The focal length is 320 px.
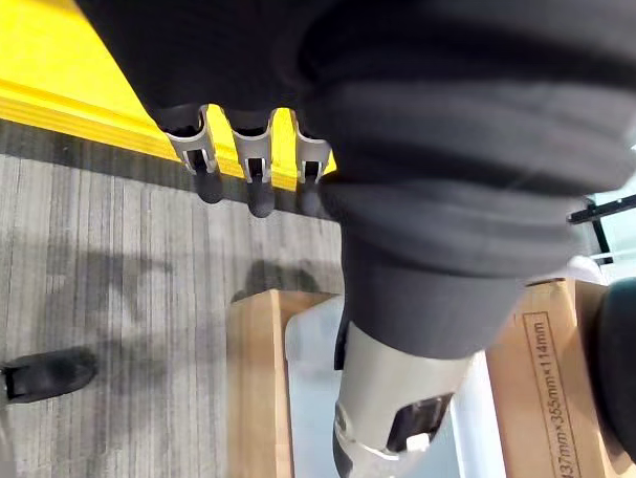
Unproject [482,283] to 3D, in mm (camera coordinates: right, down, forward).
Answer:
(34, 9, 64)

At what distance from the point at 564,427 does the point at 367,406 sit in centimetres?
20.5

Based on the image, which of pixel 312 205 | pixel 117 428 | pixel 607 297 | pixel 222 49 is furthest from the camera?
pixel 117 428

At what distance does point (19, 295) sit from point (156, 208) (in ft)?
0.862

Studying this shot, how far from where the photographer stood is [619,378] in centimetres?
17.8

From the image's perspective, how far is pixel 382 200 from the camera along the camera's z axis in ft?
0.199

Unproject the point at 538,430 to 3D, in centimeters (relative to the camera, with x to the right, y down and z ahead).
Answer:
(15.3, 13.3, 21.0)

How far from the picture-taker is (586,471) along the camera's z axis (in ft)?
0.614

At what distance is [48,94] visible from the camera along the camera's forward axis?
1.226ft

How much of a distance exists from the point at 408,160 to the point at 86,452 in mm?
661

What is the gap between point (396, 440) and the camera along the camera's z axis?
3.42 inches

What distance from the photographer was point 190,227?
68.9 centimetres

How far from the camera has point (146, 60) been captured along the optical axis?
76mm

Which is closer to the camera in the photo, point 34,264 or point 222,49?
point 222,49

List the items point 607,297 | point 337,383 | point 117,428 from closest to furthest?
point 607,297, point 337,383, point 117,428

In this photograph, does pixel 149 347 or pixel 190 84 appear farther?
pixel 149 347

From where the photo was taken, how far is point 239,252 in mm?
740

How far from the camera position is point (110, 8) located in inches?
2.47

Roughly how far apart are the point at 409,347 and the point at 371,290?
1.6 cm

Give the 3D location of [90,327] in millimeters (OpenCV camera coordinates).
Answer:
(-389, 151, 534)

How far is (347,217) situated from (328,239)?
2.802ft

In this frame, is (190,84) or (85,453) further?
(85,453)

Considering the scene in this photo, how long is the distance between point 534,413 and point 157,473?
589mm
